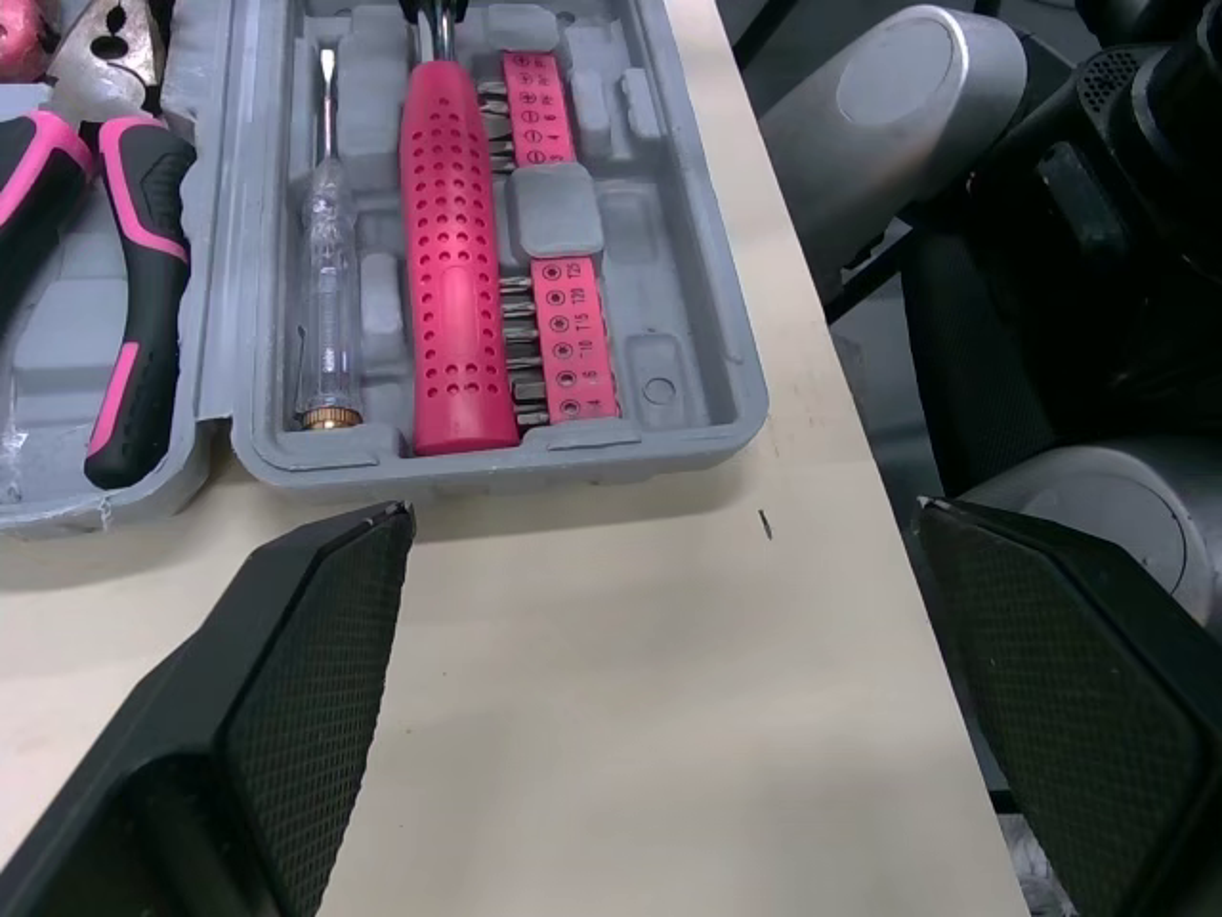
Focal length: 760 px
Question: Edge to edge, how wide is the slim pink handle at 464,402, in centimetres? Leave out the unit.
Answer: 2.1

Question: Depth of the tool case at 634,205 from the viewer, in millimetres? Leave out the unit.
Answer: 207

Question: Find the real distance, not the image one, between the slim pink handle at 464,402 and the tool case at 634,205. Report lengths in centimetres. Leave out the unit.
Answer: 8.2

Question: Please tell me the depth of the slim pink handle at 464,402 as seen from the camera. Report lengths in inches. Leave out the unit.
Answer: 6.4

